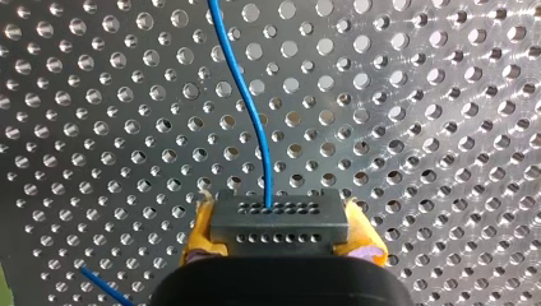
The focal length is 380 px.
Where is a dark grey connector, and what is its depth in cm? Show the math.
Position in the image: (278, 216)
Endpoints: (209, 223), (346, 221)
Apparent size = √((346 - 209)² + (223 - 221)²) = 137 px
Real size ≈ 4.1 cm
Depth = focal length · real size / apparent size = 380 · 4.1 / 137 = 11.4 cm
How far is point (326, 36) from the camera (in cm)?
21.2
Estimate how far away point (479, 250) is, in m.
0.252
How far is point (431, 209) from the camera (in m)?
0.245
